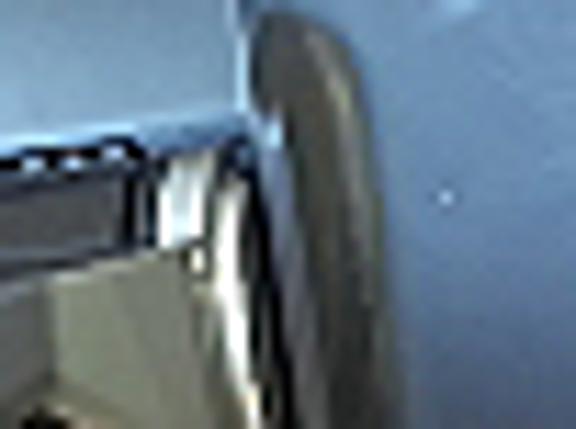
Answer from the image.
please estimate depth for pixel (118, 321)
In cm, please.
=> Looking through the camera, pixel (118, 321) is about 27.6 cm away.
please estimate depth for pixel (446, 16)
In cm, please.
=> Looking through the camera, pixel (446, 16) is about 39.9 cm away.
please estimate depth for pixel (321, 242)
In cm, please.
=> Looking through the camera, pixel (321, 242) is about 39.2 cm away.
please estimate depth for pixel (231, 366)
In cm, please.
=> Looking through the camera, pixel (231, 366) is about 32.2 cm away.
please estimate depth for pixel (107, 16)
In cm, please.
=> Looking through the camera, pixel (107, 16) is about 45.7 cm away.
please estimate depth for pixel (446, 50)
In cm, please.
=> Looking through the camera, pixel (446, 50) is about 39.8 cm away.
